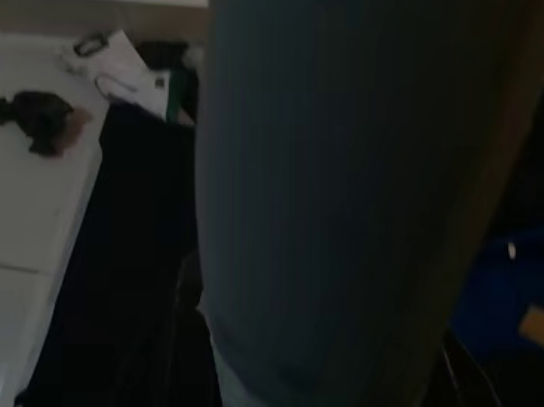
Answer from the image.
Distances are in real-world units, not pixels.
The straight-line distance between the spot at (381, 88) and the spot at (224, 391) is 4 cm.
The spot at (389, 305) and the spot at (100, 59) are 79 cm apart.
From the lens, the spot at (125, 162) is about 77 cm away.
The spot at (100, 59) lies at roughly 79 cm from the camera.
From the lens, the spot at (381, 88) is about 5 cm away.
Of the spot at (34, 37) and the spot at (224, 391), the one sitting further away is the spot at (34, 37).
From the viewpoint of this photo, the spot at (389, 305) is 6 cm away.
